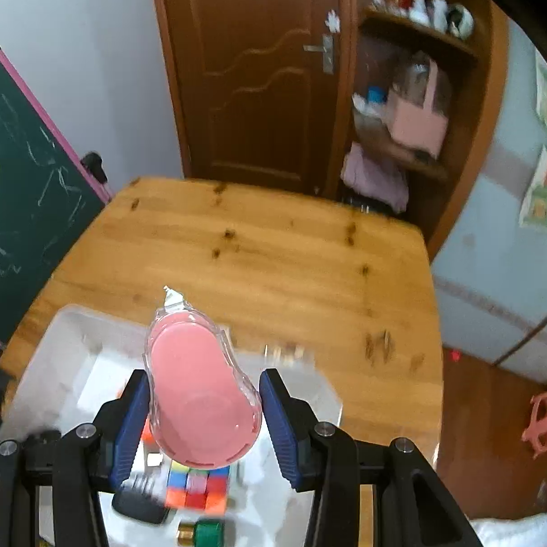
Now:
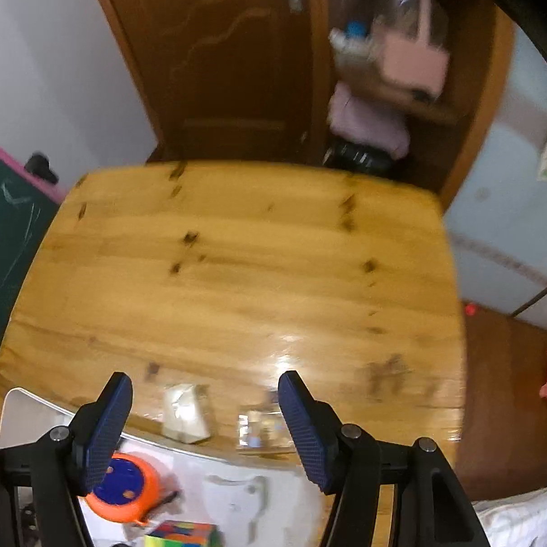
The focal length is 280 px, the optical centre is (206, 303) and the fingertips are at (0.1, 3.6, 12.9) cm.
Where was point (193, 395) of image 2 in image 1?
[228, 333]
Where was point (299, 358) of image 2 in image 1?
[308, 324]
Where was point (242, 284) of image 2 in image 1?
[268, 270]
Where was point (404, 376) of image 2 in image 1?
[393, 349]
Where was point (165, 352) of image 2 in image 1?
[201, 308]
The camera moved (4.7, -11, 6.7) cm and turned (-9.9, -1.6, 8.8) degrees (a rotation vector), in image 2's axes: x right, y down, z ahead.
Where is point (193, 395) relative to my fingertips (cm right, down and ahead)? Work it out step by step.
Match in image 1: (228, 333)
Lens distortion: small
Without the rotation = (228, 333) rotated by (9.9, 1.6, -8.8) degrees = (236, 280)
Parallax in y = 280 - 395 = -115 px
Pixels from centre = 280 - 303 = -23 px
Depth = (focal length * move down - pixels from centre * move ahead) / parallax = (280 * (-11) - (-23) * 6.7) / (-115) = (-3080 - (-154.1)) / (-115) = -2925.9 / (-115) = 25.4 cm
Right of the camera: about -1.3 cm
Down from the camera: about 8.7 cm
From the fingertips = (right, down, depth) - fingertips = (-1.3, 8.7, 25.4) - (0.1, 3.6, 12.9) = (-1.4, 5.1, 12.5) cm
Between the fingers? no
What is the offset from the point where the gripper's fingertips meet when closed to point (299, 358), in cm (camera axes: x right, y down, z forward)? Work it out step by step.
Match in image 1: (308, 324)
Lens distortion: small
Without the rotation = (308, 324) rotated by (9.9, 1.6, -8.8) degrees = (316, 259)
Parallax in y = 259 - 358 = -99 px
Pixels from centre = 259 - 303 = -44 px
Depth = (focal length * move down - pixels from centre * move ahead) / parallax = (280 * (-11) - (-44) * 6.7) / (-99) = (-3080 - (-294.8)) / (-99) = -2785.2 / (-99) = 28.1 cm
Right of the camera: about 9.9 cm
Down from the camera: about 5.8 cm
From the fingertips = (right, down, depth) - fingertips = (9.9, 5.8, 28.1) - (0.1, 3.6, 12.9) = (9.8, 2.2, 15.2) cm
Between the fingers? no
